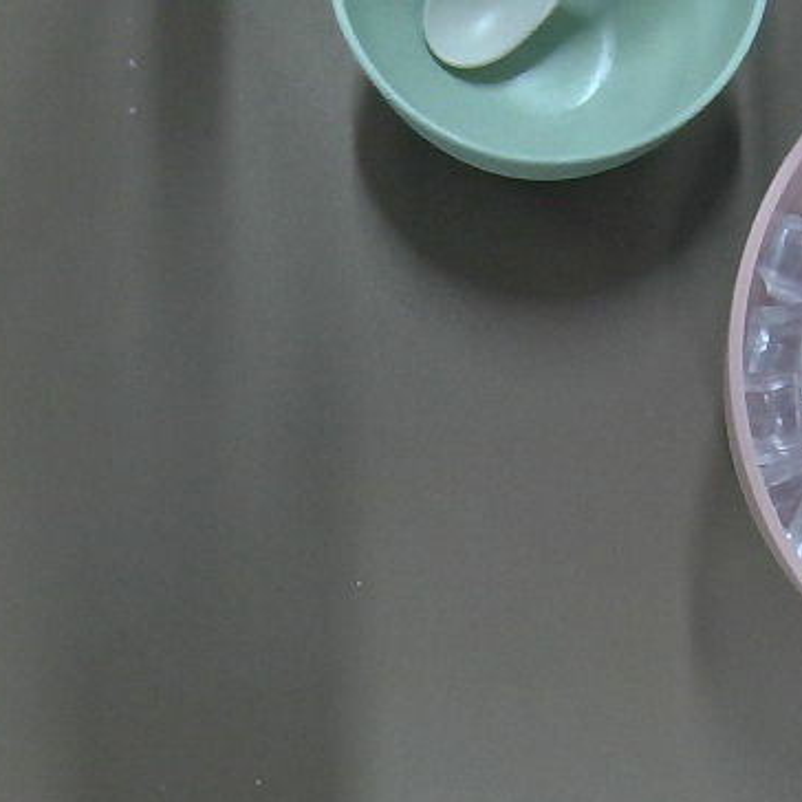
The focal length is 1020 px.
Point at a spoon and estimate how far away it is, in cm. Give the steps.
Location: (468, 34)
Endpoints: (424, 34), (532, 34)
Size in pixels = 532 - 424 = 108 px
Real size ≈ 3.7 cm
Distance = focal length * real size / size in pixels = 1020 * 3.7 / 108 = 34.9 cm
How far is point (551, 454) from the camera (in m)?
0.351
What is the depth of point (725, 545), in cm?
35.0
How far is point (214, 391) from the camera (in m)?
0.351
